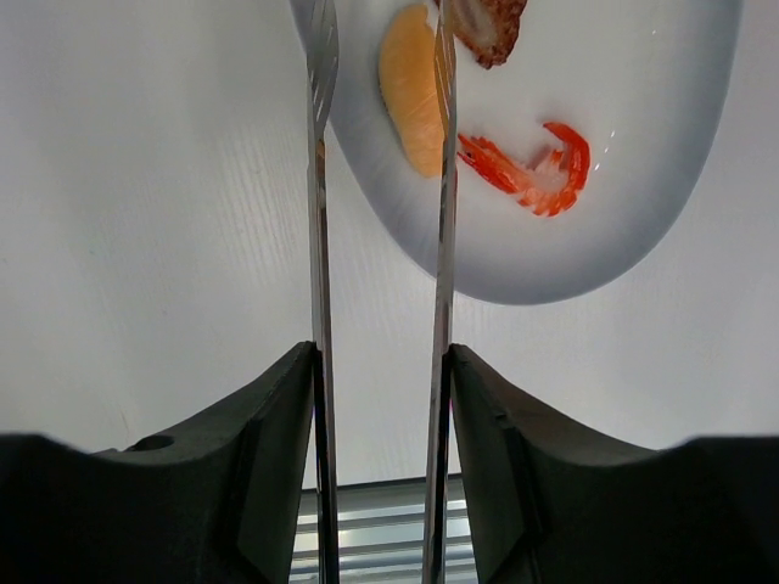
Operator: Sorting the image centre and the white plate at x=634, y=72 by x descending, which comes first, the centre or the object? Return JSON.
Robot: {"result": "the object"}
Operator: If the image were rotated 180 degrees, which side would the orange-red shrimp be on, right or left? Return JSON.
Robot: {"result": "left"}
